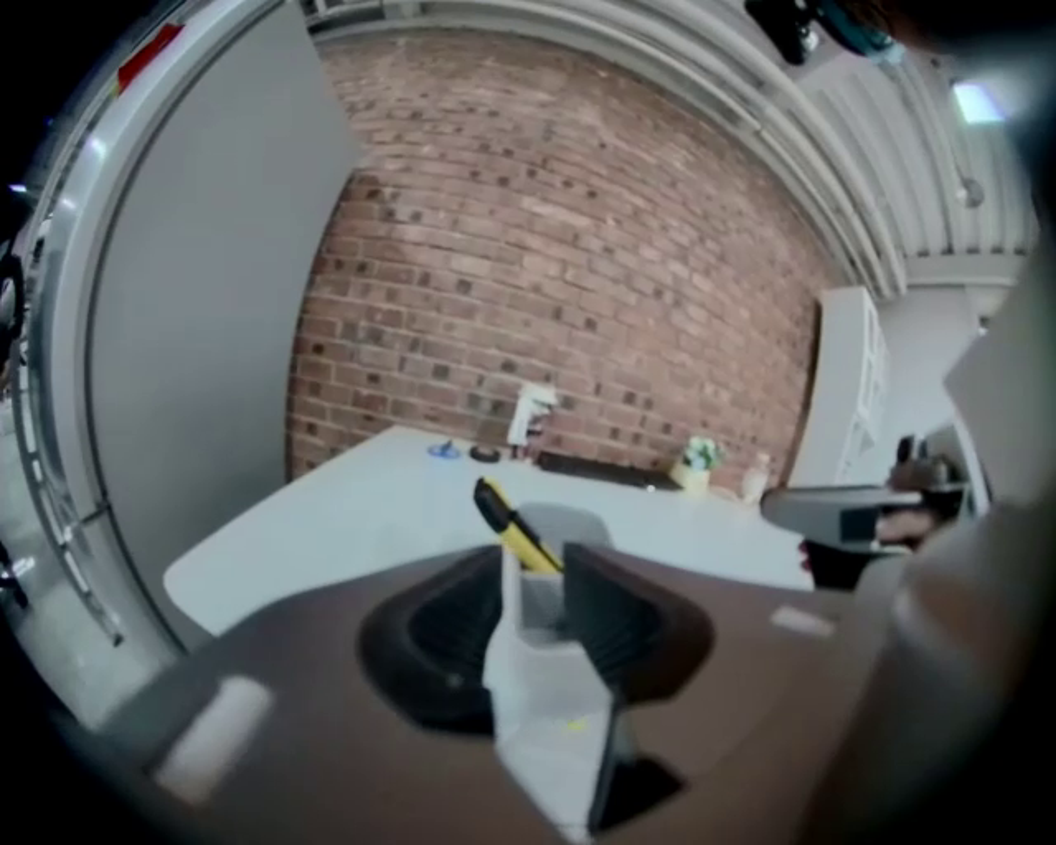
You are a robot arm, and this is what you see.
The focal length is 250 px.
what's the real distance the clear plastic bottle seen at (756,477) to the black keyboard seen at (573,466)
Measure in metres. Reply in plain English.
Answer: The distance is about 0.594 meters.
